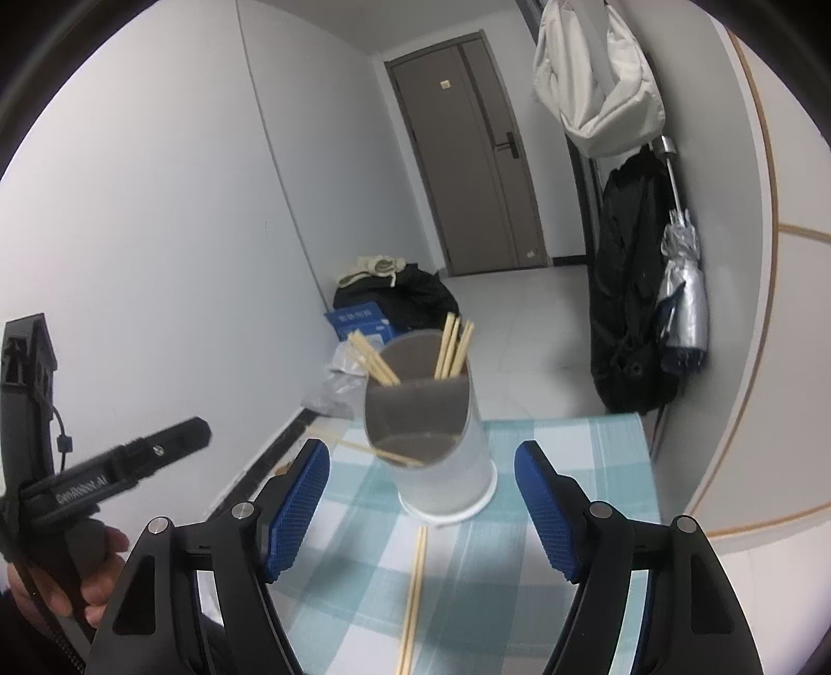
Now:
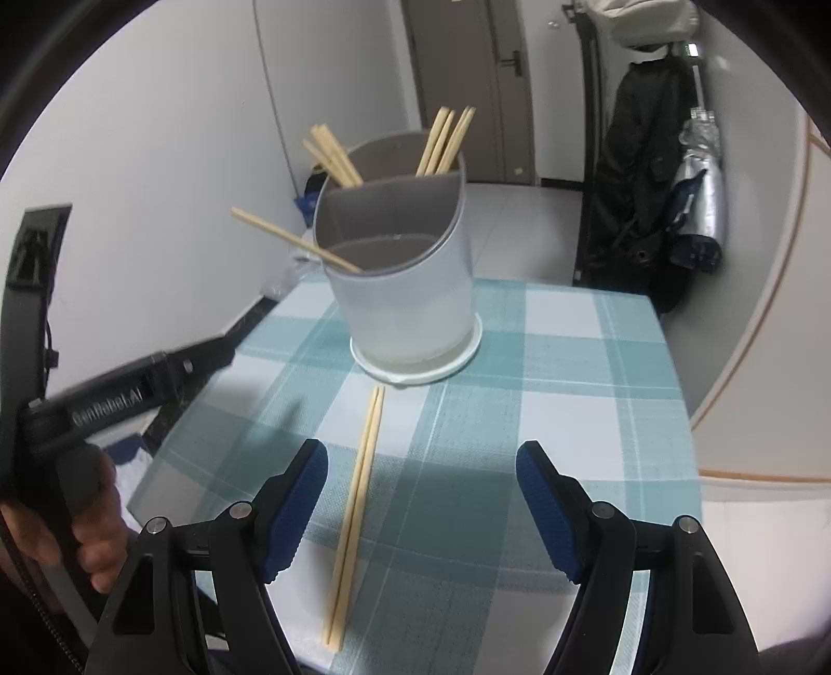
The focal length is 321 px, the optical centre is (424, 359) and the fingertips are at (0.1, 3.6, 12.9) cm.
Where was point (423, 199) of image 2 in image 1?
[443, 398]
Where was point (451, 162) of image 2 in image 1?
[461, 366]
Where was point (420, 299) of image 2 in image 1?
[448, 477]
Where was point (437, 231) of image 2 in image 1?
[457, 432]
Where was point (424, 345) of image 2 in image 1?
[454, 499]
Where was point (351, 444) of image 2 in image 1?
[406, 569]
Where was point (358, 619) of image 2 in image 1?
out of view
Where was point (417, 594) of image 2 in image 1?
[455, 663]
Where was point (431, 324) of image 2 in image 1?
[457, 489]
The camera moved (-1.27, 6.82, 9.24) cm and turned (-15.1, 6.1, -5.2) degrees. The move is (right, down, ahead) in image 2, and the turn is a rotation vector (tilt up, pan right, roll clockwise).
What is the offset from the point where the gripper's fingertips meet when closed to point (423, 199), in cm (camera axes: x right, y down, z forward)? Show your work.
Match in image 1: (443, 398)
Lens distortion: too large to triangulate
Depth by eye ≈ 20.2 cm
Right of the camera ≈ -0.1 cm
Down from the camera ≈ -11.1 cm
From the fingertips = (right, down, depth) - fingertips = (-0.1, -11.1, 20.2) - (0.1, 3.6, 12.9) = (-0.2, -14.7, 7.3) cm
Would closing now pinch that exact spot? no
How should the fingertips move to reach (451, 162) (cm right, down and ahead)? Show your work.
Match in image 1: (461, 366)
Lens distortion: too large to triangulate
Depth by eye ≈ 19.2 cm
Right of the camera ≈ 1.9 cm
Down from the camera ≈ -13.7 cm
From the fingertips = (right, down, depth) - fingertips = (1.9, -13.7, 19.2) - (0.1, 3.6, 12.9) = (1.8, -17.3, 6.3) cm
Would closing now pinch that exact spot? no
